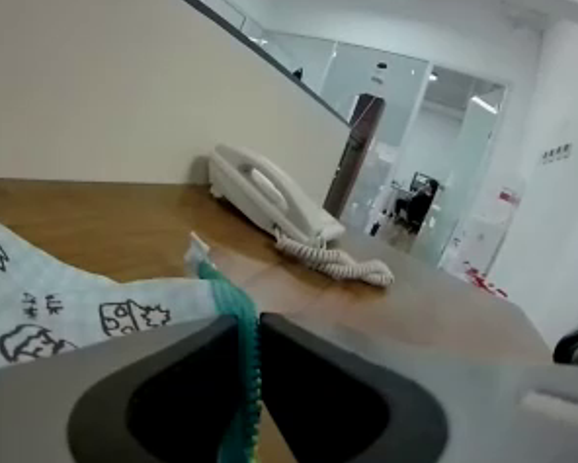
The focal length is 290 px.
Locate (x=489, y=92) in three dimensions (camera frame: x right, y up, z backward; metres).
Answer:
(2.584, 1.629, -3.113)

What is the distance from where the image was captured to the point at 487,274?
229.7 cm

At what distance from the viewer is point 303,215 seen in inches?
14.45

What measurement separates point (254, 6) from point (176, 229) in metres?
4.617

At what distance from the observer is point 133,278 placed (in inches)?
7.81

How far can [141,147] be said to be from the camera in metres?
0.345

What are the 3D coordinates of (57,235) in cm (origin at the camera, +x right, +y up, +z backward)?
(-17.9, -1.0, -19.2)

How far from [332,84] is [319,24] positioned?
2.985 ft

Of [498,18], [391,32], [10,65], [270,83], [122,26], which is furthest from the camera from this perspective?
[391,32]

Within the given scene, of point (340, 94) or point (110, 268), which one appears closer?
point (110, 268)

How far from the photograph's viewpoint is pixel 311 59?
12.282 feet

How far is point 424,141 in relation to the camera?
3726 millimetres

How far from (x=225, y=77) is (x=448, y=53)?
3.718 metres

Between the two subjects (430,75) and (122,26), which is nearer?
(122,26)

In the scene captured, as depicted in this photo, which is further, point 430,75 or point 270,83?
point 430,75

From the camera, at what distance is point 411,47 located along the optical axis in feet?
10.162

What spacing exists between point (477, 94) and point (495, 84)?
0.363 m

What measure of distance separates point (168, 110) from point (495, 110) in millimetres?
3796

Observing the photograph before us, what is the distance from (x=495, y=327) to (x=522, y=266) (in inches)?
80.76

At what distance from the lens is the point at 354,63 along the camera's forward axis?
3.523m

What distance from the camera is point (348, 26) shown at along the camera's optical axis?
3.313 metres

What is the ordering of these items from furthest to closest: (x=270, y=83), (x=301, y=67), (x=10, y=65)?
(x=301, y=67), (x=270, y=83), (x=10, y=65)

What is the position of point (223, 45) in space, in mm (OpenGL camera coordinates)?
(-97, 281, -382)
